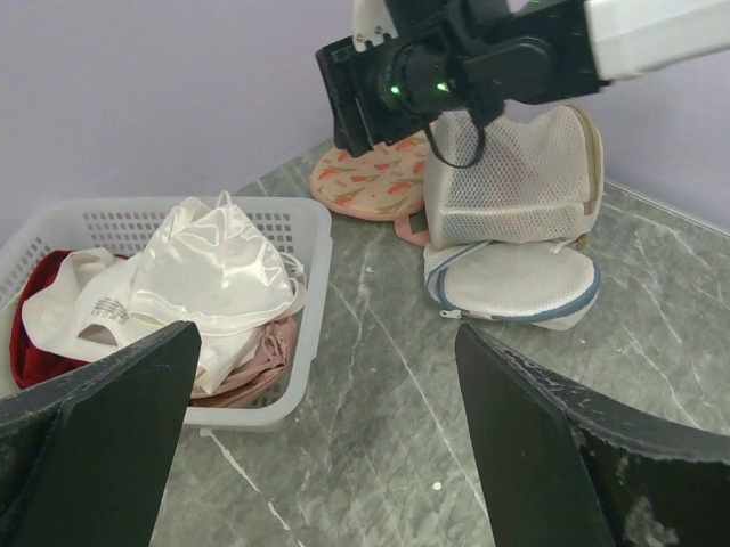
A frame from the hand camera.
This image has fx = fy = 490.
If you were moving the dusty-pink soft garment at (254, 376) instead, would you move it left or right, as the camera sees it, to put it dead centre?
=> right
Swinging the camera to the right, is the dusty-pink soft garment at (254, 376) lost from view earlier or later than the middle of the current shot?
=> earlier
